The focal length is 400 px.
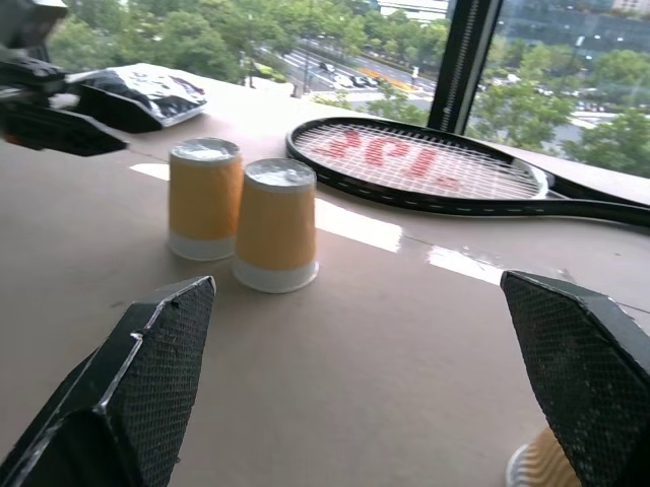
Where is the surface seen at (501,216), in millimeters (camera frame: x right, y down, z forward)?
(195, -29, 428)

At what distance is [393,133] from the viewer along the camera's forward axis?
57.0 cm

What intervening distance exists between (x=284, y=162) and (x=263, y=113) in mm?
377

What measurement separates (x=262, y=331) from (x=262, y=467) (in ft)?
0.29

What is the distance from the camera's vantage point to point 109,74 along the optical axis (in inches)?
21.96

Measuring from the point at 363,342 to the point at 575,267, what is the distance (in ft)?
0.73

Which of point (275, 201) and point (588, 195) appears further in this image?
point (588, 195)

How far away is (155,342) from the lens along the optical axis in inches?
2.82

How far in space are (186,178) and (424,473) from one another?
240 mm

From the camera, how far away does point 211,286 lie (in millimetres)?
102

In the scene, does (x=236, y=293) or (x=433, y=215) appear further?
(x=433, y=215)

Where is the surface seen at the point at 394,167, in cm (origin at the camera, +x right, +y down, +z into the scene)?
(9.0, -9.0, 48.0)

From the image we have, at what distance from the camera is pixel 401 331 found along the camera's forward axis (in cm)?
27.1

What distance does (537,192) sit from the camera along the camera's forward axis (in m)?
0.46

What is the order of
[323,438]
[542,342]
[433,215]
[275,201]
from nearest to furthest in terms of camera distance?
[542,342], [323,438], [275,201], [433,215]

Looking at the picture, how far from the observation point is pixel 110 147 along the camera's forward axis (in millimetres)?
295

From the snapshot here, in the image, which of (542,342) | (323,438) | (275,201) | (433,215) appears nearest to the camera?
(542,342)

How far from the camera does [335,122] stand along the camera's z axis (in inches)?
23.22

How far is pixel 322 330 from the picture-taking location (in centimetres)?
26.8

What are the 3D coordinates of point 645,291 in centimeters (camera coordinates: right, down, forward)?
(27.0, 4.0, 32.8)

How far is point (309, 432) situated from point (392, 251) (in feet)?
0.60

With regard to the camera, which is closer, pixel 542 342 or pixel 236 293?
pixel 542 342

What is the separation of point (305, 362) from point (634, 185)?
0.56 m
